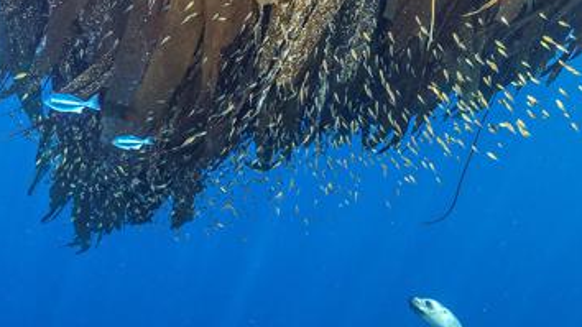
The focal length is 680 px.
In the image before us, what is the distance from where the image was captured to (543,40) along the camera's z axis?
324 centimetres

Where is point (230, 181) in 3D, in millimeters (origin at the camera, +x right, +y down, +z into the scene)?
(-373, 110, 4321)

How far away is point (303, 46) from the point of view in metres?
2.59

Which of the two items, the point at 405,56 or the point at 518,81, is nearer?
the point at 405,56

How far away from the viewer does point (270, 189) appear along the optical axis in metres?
4.38

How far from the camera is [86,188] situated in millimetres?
4410

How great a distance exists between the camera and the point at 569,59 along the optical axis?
3396 millimetres

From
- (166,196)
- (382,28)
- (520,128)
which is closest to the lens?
(382,28)

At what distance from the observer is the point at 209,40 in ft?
9.02

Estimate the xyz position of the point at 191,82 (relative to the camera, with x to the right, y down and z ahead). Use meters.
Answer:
(-0.44, -0.36, 3.04)

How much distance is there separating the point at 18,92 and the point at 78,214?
1.23 m

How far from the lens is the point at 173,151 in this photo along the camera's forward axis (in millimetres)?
3515

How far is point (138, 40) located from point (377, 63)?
1.07 meters

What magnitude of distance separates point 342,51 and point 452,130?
1.44m

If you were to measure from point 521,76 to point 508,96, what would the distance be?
0.14 meters

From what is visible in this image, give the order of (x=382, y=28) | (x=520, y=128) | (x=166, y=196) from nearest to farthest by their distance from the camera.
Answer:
(x=382, y=28) → (x=520, y=128) → (x=166, y=196)

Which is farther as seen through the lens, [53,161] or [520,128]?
[53,161]

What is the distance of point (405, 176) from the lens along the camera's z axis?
410cm

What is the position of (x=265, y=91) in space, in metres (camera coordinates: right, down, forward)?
(-0.10, -0.30, 2.78)

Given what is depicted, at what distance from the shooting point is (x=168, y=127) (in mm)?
3216

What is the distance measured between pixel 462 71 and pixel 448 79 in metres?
0.11

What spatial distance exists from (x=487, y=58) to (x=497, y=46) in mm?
114

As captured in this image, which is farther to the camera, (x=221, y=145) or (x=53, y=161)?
(x=53, y=161)
